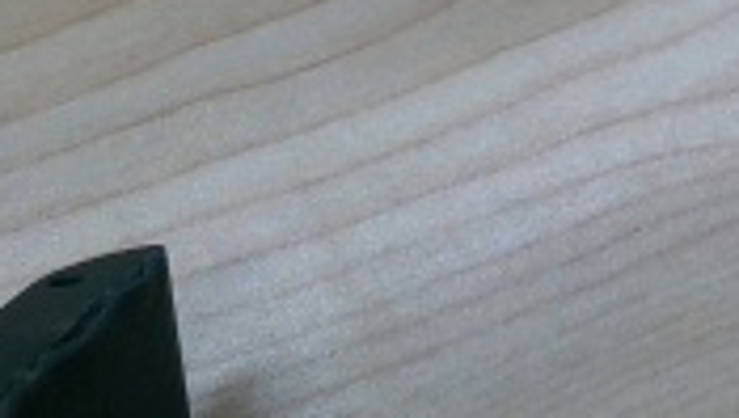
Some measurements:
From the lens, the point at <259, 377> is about 105 mm away.
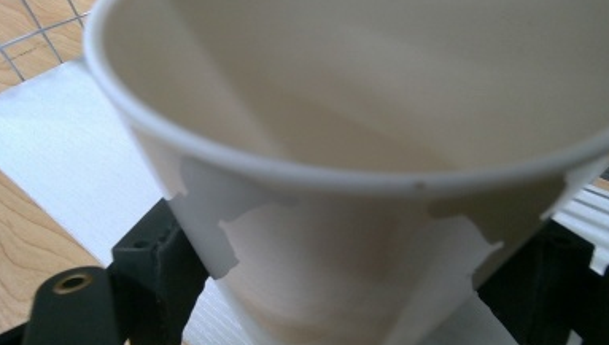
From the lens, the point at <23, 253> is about 156 mm away.
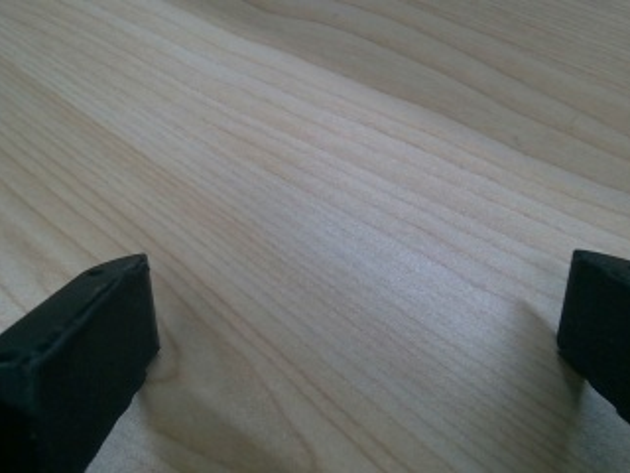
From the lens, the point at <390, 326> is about 100 mm away.
